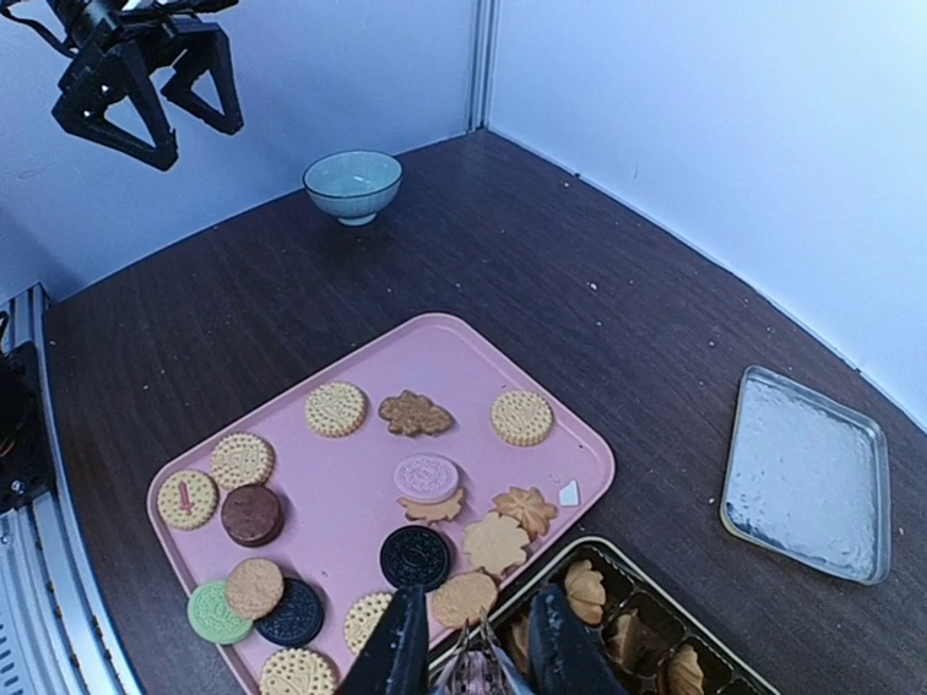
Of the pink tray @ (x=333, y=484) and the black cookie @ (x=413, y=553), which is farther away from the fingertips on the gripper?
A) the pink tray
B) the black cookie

A)

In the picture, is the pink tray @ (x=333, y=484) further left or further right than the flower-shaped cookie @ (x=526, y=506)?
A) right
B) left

B)

